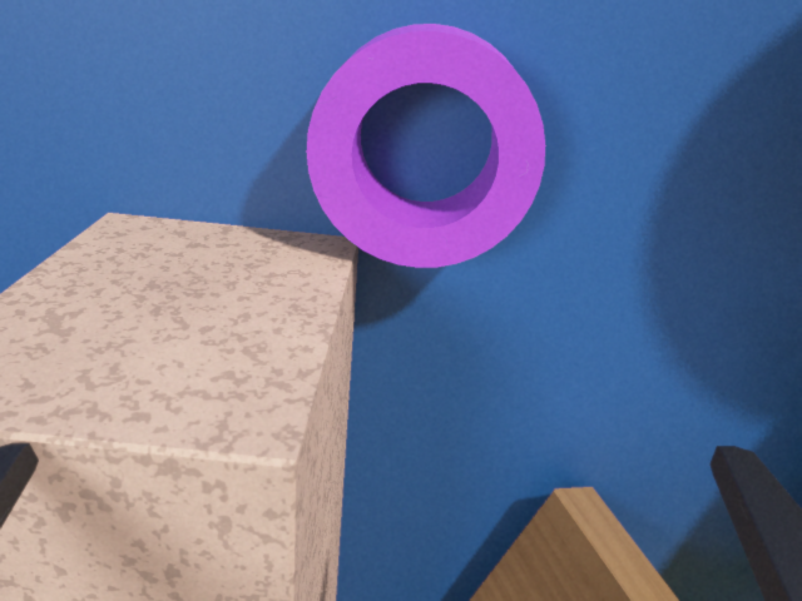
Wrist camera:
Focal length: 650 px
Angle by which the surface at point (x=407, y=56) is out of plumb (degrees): 90
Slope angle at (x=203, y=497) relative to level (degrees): 0
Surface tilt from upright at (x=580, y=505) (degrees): 0
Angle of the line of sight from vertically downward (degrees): 27
